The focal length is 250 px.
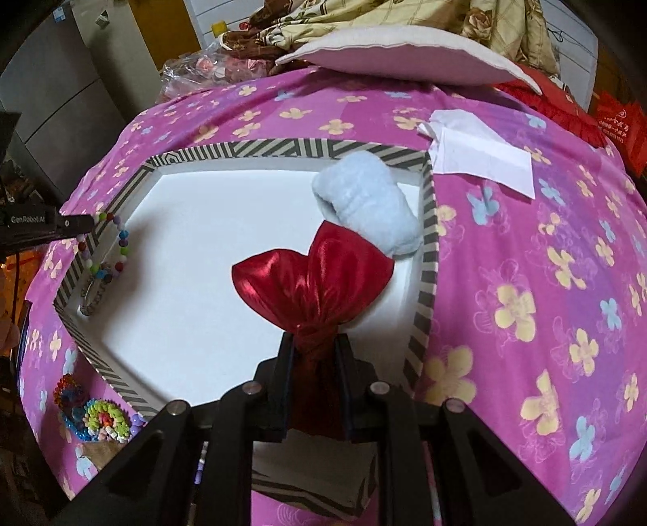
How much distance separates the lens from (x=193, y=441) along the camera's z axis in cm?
5.8

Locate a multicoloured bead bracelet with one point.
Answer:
(117,247)

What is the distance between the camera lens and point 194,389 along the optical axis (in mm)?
136

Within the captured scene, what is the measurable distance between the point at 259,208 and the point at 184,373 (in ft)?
0.47

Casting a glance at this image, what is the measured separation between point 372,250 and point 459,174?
0.15 m

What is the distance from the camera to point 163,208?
236 mm

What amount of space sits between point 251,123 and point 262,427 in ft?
1.22

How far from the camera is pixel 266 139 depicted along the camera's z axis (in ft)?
0.64

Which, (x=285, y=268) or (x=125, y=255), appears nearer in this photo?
(x=285, y=268)

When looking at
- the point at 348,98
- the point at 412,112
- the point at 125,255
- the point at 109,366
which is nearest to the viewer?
the point at 109,366

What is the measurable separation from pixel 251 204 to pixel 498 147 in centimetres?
25.4

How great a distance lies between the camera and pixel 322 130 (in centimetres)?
26.0

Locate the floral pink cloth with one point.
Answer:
(525, 283)

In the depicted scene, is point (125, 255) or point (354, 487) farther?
point (125, 255)

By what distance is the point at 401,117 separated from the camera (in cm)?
25.9

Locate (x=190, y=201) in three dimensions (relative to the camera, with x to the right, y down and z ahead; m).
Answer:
(-0.128, -0.079, 0.229)

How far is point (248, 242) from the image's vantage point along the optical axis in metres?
0.18

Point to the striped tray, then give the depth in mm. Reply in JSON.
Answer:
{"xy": [428, 242], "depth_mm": 128}

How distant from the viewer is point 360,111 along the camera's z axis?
27.8 cm

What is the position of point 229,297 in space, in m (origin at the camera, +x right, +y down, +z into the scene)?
(-0.058, 0.014, 0.165)

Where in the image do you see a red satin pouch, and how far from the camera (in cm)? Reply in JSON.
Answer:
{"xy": [316, 275], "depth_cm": 11.9}
